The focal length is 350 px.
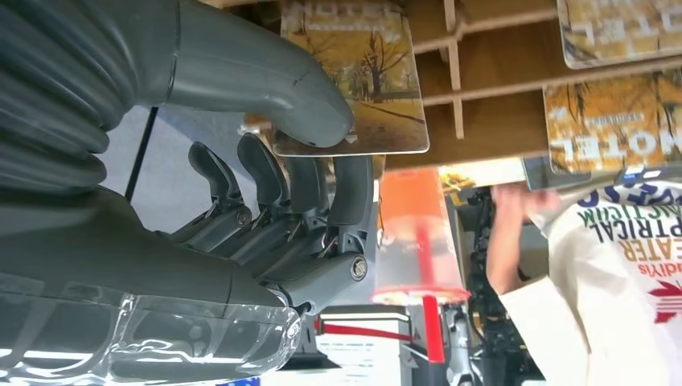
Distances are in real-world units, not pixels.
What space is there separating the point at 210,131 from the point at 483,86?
1.68 metres

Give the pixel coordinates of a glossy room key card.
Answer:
[362,88]

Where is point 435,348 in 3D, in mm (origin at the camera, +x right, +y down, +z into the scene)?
(80, 127, 290)

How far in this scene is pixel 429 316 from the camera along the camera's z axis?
304mm

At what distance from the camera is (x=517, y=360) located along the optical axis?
166.5 cm

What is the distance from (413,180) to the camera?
33.5cm

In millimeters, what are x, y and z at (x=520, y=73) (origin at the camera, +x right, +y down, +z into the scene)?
(66, -45, 126)

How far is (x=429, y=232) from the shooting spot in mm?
313

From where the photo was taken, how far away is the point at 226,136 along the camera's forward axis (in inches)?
66.15

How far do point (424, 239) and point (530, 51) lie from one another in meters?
0.20

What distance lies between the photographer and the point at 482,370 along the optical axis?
1673 millimetres

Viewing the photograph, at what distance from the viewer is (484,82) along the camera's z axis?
0.13 meters

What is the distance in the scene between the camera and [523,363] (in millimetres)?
1649

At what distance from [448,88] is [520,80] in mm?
25

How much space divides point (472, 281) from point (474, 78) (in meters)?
1.98
